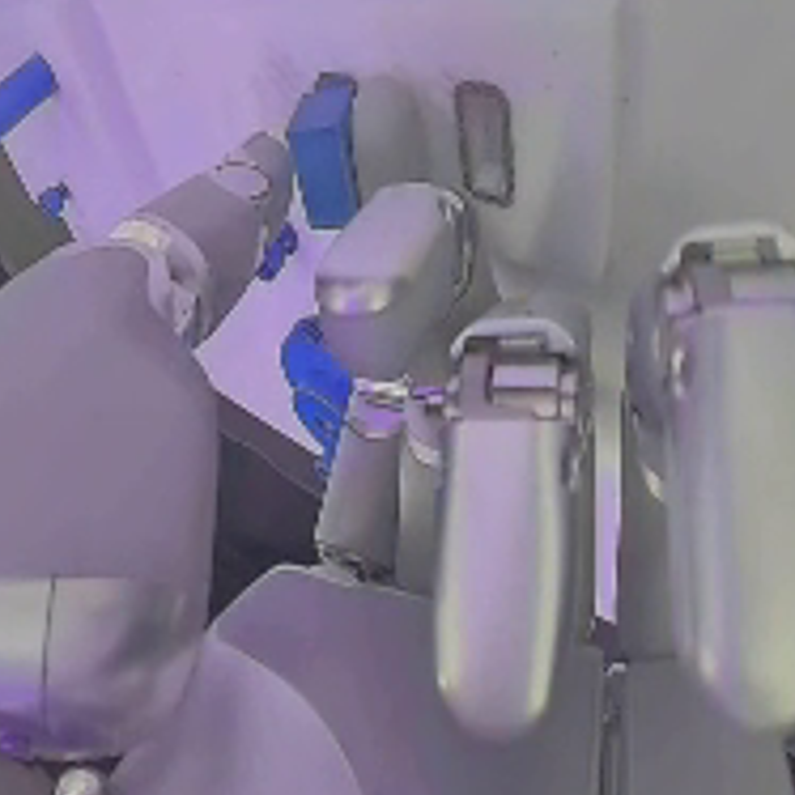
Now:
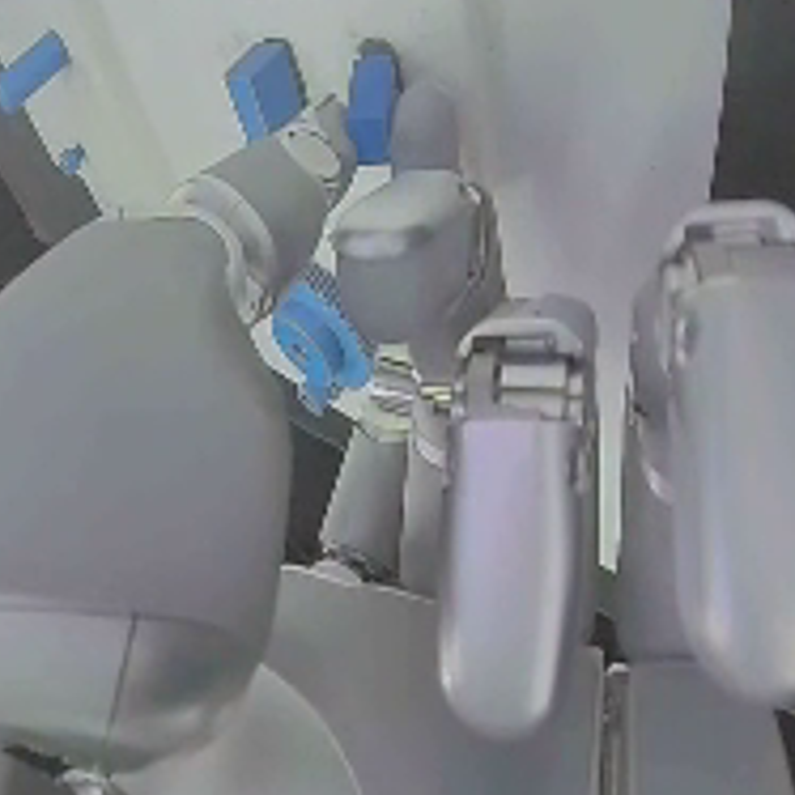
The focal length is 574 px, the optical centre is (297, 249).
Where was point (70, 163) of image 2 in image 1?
[51, 203]
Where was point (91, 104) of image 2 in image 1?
[80, 139]
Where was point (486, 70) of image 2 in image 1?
[620, 128]
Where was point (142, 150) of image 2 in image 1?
[140, 195]
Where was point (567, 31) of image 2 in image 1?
[727, 90]
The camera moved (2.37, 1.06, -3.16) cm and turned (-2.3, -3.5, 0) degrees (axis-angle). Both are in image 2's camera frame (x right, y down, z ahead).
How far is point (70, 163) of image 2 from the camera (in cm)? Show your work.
Match in image 1: (51, 203)
Lens distortion: too large to triangulate
Estimated depth ≈ 32.7 cm
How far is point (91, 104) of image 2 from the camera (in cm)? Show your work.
Match in image 1: (80, 139)
Lens distortion: too large to triangulate
Estimated depth ≈ 28.0 cm
